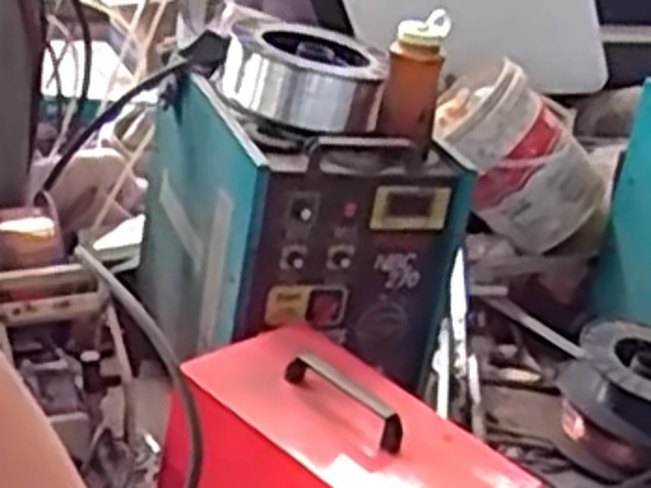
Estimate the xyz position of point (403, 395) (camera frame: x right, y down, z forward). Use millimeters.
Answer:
(108, 211, 1659)

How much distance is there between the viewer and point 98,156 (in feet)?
8.503

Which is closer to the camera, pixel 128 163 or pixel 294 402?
pixel 294 402

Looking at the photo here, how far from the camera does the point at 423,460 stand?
1.582m

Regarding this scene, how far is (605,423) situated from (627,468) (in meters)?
0.092

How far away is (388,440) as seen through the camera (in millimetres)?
1561

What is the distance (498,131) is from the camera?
2.578 meters

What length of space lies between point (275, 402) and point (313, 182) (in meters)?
0.356

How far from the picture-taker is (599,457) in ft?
7.454

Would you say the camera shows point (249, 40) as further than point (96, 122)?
No

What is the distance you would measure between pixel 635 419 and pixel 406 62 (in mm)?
829

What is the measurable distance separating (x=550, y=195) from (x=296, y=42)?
0.832 meters

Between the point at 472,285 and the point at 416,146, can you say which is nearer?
the point at 416,146

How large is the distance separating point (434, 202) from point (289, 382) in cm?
40.9

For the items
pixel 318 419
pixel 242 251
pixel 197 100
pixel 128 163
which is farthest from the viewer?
pixel 128 163

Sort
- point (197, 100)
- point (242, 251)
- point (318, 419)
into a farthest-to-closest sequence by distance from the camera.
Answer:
point (197, 100), point (242, 251), point (318, 419)

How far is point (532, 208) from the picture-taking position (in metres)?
2.563

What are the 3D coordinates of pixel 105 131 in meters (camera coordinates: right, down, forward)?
(-0.508, -0.260, 2.705)

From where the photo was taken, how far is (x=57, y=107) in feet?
8.792

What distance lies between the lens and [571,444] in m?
2.297

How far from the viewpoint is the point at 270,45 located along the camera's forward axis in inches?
75.02

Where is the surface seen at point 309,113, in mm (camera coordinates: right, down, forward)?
(-25, -206, 1852)

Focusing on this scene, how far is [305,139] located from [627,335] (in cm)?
84.5
